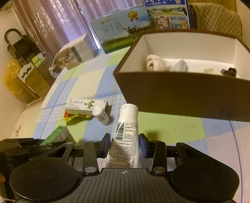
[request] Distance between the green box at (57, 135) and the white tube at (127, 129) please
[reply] 0.165 m.
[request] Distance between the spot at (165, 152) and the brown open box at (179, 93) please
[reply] 0.146 m.
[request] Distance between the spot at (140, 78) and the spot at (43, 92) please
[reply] 1.363 m.
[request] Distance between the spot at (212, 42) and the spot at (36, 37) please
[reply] 2.185 m.
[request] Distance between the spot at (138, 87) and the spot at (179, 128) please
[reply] 0.124 m.
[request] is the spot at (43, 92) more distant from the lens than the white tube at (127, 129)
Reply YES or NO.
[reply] YES.
